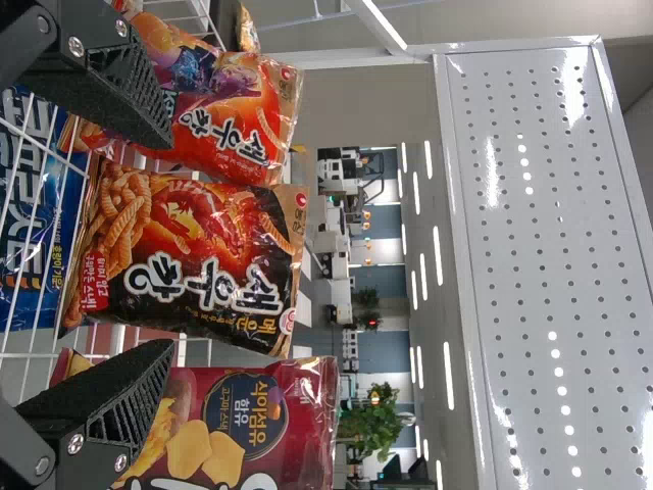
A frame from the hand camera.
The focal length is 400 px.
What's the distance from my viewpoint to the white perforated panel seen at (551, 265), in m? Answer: 0.378 m
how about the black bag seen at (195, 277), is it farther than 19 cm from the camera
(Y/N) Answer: Y
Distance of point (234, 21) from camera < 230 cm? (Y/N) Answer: Y
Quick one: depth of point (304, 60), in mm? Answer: 474 mm
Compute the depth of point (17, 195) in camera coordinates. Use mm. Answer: 358 mm
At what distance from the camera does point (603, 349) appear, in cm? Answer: 35.6 cm
